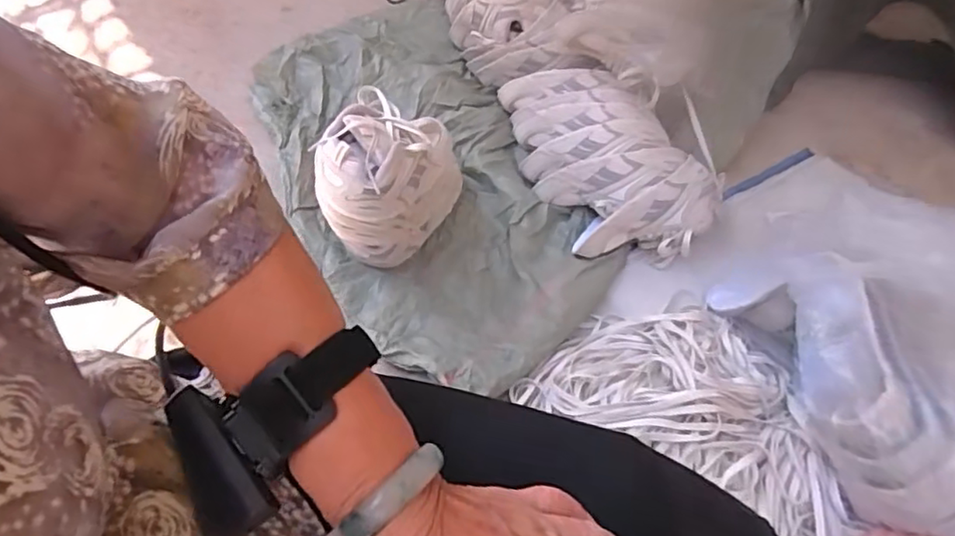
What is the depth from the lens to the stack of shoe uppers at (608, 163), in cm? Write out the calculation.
Edges: (513, 79), (683, 253)
True size across the view: about 36.3 cm
Size in pixels = sqrt((683 - 513)^2 + (253 - 79)^2) = 243 px
Focal length: about 620 px
Depth = focal length * true size / size in pixels = 620 * 36.3 / 243 = 92.6 cm
